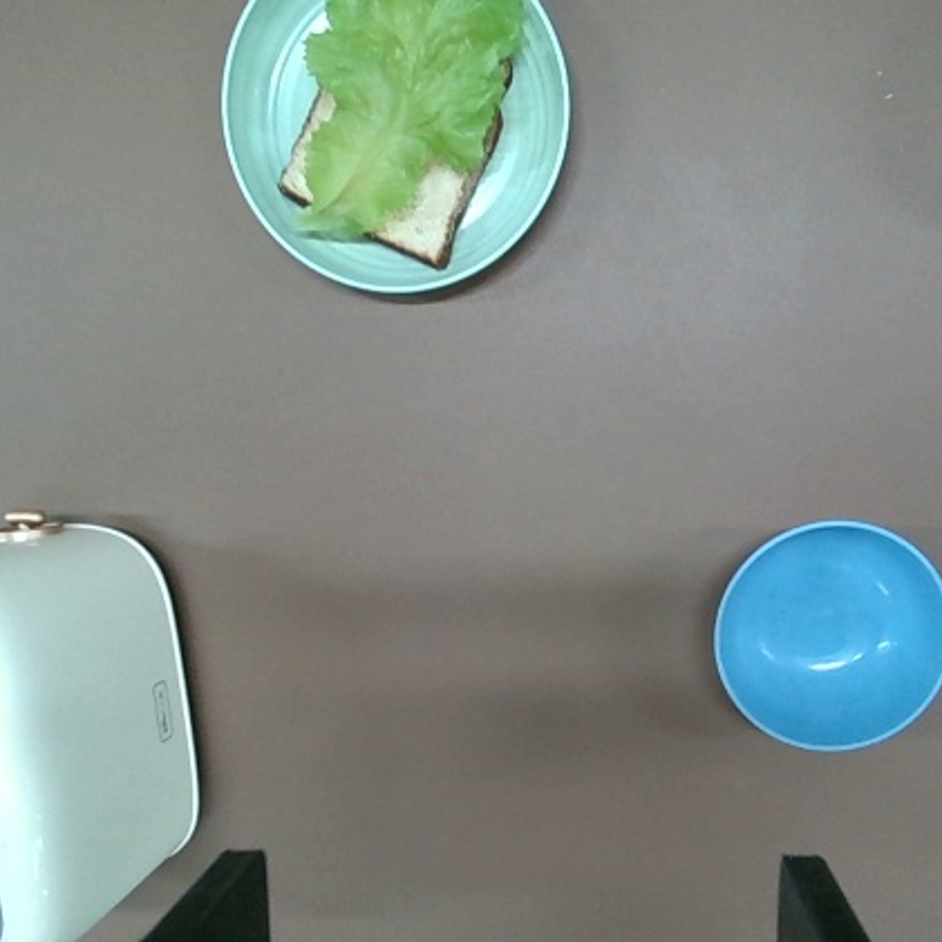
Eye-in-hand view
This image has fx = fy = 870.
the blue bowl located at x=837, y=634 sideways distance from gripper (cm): 16.7 to the right
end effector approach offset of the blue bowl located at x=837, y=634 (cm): 36.8
